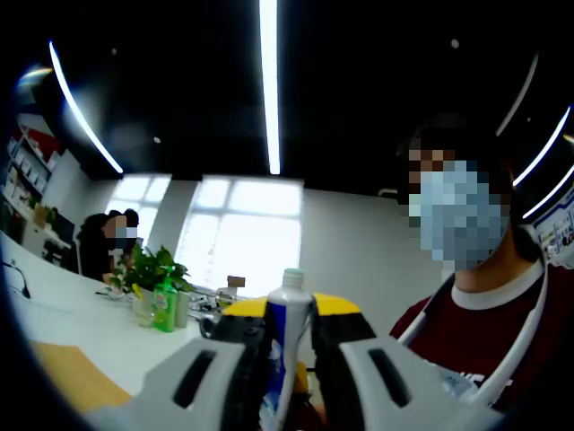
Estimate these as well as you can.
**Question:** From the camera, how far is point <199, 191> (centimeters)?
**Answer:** Around 282.0 centimeters

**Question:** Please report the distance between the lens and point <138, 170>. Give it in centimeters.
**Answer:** Around 310.0 centimeters

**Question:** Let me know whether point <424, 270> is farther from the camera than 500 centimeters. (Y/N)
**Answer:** N

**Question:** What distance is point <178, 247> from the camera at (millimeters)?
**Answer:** Around 2365 millimeters

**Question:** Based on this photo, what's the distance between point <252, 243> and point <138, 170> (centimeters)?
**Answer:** Around 332.1 centimeters

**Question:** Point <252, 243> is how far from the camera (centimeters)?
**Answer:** Around 244.6 centimeters

